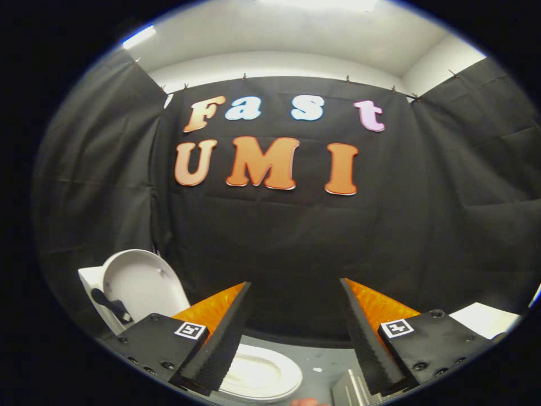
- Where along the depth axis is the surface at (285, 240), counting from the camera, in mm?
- 910 mm
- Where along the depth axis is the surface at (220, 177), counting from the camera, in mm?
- 1040 mm
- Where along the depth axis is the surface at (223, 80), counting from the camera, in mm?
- 1266 mm
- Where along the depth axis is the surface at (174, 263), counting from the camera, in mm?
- 1121 mm
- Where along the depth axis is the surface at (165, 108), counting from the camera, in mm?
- 1238 mm
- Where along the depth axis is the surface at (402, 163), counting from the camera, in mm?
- 876 mm
